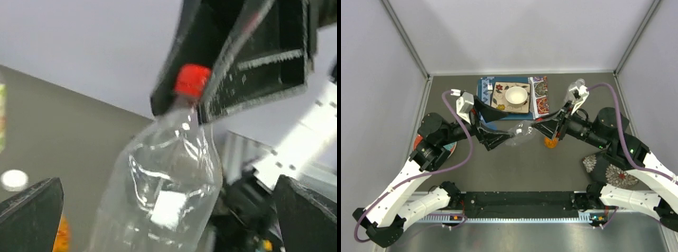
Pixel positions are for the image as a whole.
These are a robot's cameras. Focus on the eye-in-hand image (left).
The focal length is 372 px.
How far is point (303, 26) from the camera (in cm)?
21.8
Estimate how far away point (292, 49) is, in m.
0.226
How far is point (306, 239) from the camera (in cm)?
11.5
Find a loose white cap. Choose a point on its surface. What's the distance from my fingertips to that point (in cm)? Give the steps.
Where the fingertips would meet: pixel (166, 186), depth ~ 14.9 cm
Loose white cap: pixel (13, 180), depth ~ 63.1 cm
Forward = object depth - fingertip depth = 63.1 - 14.9 = 48.2 cm
Right of the fingertips ~ -25.8 cm
Down from the fingertips ~ 5.2 cm
Straight-line distance = sqrt(forward**2 + right**2 + down**2) = sqrt(48.2**2 + (-25.8)**2 + 5.2**2) = 54.9 cm
